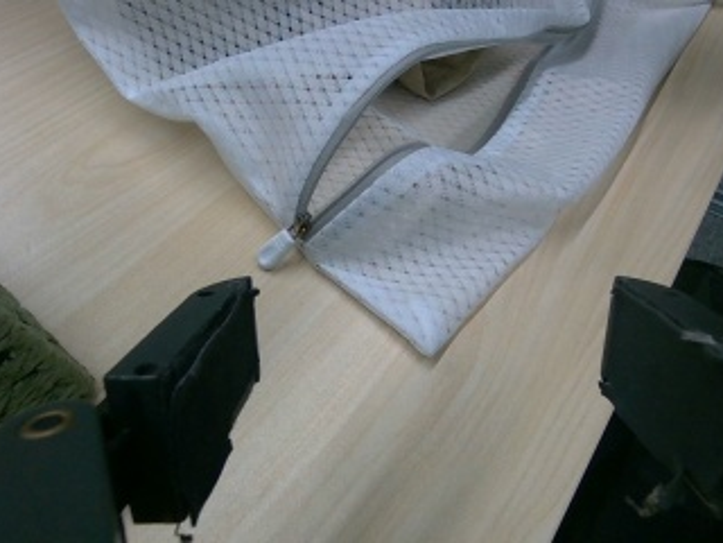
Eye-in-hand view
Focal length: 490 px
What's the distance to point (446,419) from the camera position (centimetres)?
17.5 centimetres.
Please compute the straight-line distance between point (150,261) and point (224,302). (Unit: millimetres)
146 millimetres.
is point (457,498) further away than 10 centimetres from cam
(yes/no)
Yes.
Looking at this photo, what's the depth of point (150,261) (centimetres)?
21.9 centimetres.
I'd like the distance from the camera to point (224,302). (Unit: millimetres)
90 millimetres.
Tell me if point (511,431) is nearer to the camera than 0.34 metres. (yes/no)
Yes.
